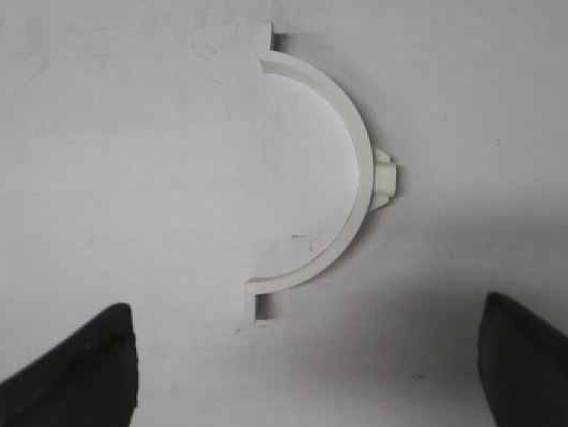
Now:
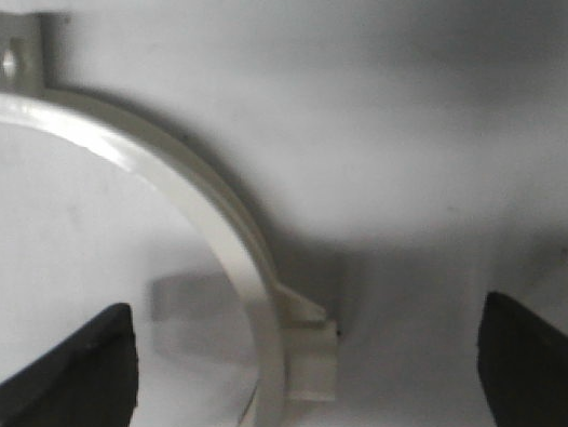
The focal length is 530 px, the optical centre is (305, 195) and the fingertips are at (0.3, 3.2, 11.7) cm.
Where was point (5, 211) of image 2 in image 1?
[247, 115]
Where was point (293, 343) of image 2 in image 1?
[377, 166]
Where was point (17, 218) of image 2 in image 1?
[251, 119]
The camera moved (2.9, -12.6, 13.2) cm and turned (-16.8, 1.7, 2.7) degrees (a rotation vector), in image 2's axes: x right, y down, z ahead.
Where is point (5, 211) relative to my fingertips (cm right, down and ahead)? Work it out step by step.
Same point in image 1: (247, 115)
Lens distortion: small
With the camera's turn undone = (247, 115) rotated by (16.8, -1.7, -2.7) degrees = (217, -53)
Disparity in y = -53 - 211 = -264 px
Pixels from centre = -53 - 195 = -248 px
Depth = (focal length * move down - pixels from centre * move ahead) / disparity = (530 * (-12.6) - (-248) * 13.2) / (-264) = (-6678 - (-3273.6)) / (-264) = -3404.4 / (-264) = 12.9 cm
Right of the camera = (x - centre x) * depth / focal length = (5 - 305) * 12.9 / 530 = -7.3 cm
Down from the camera = (y - centre y) * depth / focal length = (211 - 195) * 12.9 / 530 = 0.4 cm
From the fingertips = (right, down, depth) - fingertips = (-7.3, 0.4, 12.9) - (0.3, 3.2, 11.7) = (-7.6, -2.8, 1.2) cm
Would closing now pinch that exact spot? no
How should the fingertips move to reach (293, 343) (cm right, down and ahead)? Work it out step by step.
Same point in image 1: (377, 166)
Lens distortion: small
With the camera's turn undone = (377, 166) rotated by (16.8, -1.7, -2.7) degrees = (360, 0)
Disparity in y = 0 - 343 = -343 px
Pixels from centre = 0 - 195 = -195 px
Depth = (focal length * move down - pixels from centre * move ahead) / disparity = (530 * (-12.6) - (-195) * 13.2) / (-343) = (-6678 - (-2574)) / (-343) = -4104 / (-343) = 12.0 cm
Right of the camera = (x - centre x) * depth / focal length = (293 - 305) * 12.0 / 530 = -0.3 cm
Down from the camera = (y - centre y) * depth / focal length = (343 - 195) * 12.0 / 530 = 3.4 cm
From the fingertips = (right, down, depth) - fingertips = (-0.3, 3.4, 12.0) - (0.3, 3.2, 11.7) = (-0.6, 0.2, 0.3) cm
Would closing now pinch that exact spot? yes
